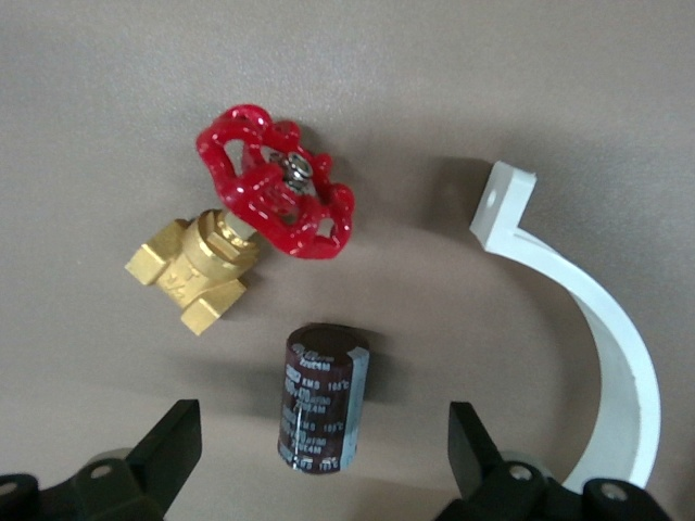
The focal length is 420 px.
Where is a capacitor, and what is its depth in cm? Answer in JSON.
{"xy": [327, 355], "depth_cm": 13.9}
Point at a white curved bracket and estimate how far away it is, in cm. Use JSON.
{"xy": [623, 444], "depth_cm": 15.1}
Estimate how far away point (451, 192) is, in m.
0.15
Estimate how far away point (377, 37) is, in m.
0.14
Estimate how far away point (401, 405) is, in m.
0.17
